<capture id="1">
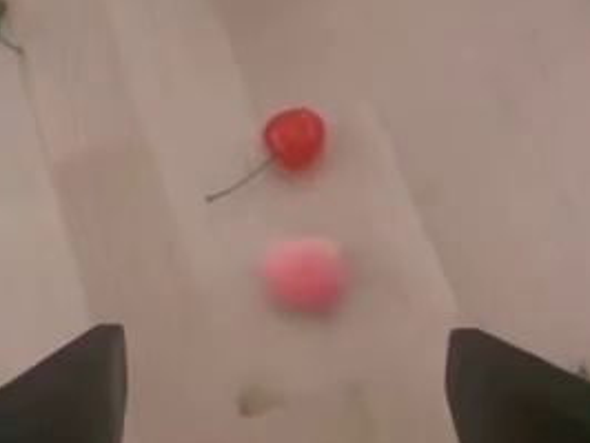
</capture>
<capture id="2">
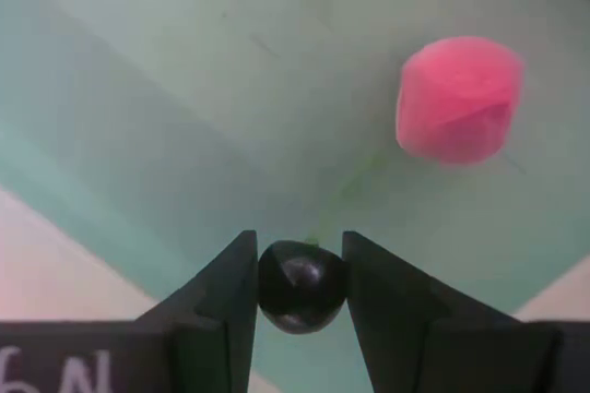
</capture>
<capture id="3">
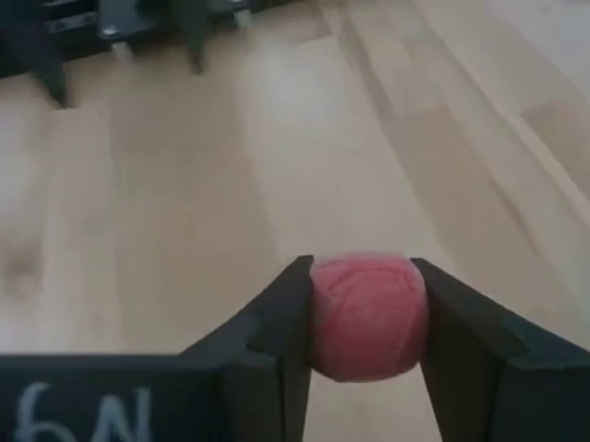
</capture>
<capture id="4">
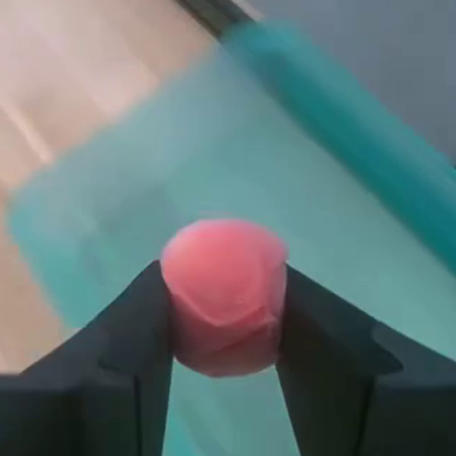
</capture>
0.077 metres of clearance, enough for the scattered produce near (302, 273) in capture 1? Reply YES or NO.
YES
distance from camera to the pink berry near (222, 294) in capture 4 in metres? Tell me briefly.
Roughly 0.088 metres from the viewpoint.
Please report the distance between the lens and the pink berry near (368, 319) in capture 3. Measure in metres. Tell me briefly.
Depth: 0.082 metres.
